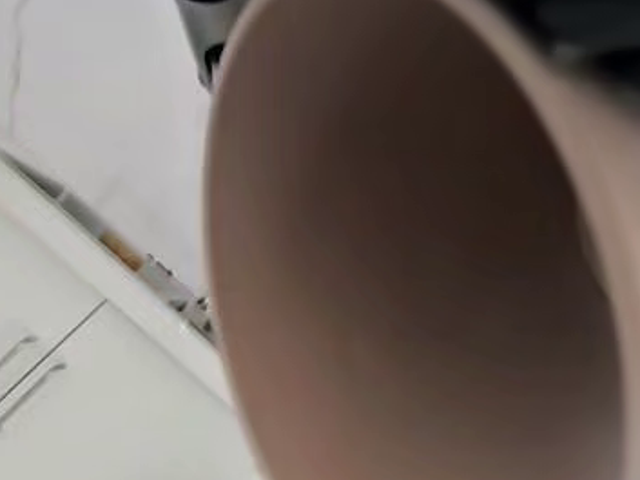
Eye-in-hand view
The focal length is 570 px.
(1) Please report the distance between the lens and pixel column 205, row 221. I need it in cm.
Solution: 12 cm.
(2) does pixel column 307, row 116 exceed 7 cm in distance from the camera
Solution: Yes.
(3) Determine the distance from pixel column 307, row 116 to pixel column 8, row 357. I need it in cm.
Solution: 115 cm.
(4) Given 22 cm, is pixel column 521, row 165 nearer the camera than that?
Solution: Yes.
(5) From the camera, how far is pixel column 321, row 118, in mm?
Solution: 116 mm.
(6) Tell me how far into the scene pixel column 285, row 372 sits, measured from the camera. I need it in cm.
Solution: 12 cm.
